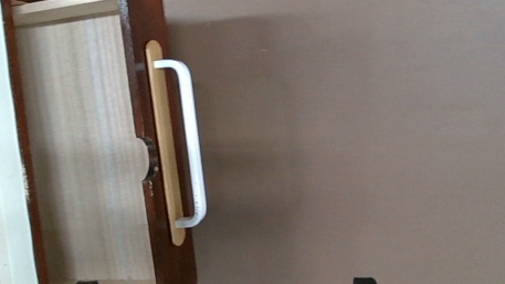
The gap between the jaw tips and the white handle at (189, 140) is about 0.267 m.
